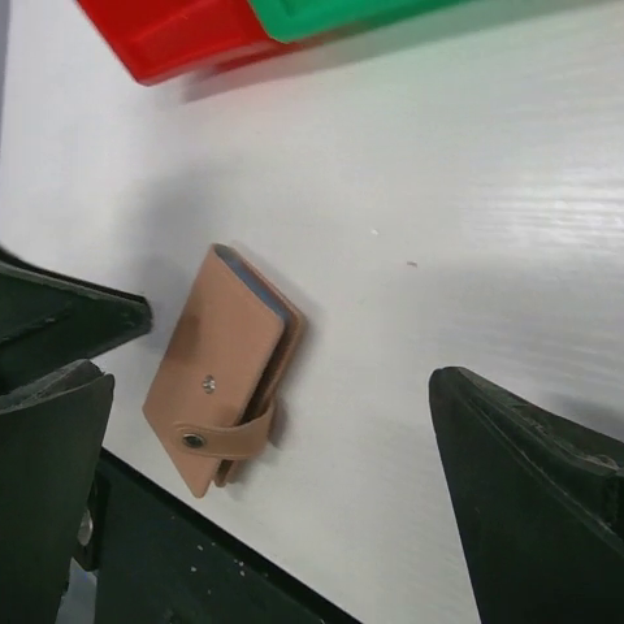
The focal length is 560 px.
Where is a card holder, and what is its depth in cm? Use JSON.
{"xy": [238, 332], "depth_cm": 25.8}
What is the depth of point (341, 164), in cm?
24.1
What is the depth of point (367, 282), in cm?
22.8
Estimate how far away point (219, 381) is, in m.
0.266
